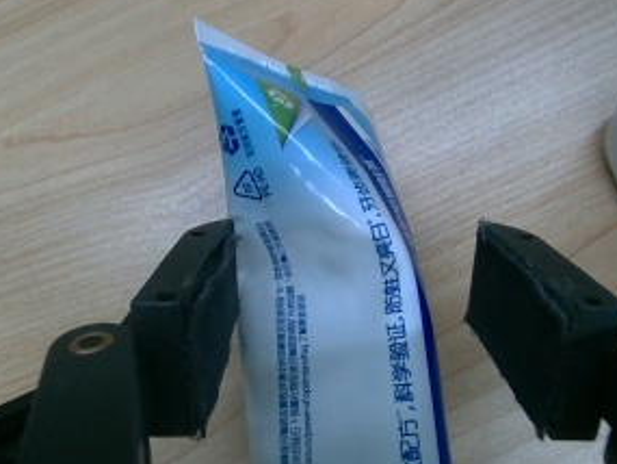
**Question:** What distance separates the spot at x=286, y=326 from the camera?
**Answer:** About 4.0 inches

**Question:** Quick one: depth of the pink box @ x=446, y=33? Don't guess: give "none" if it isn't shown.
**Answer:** none

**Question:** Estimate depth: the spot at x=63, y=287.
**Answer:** About 5.4 inches

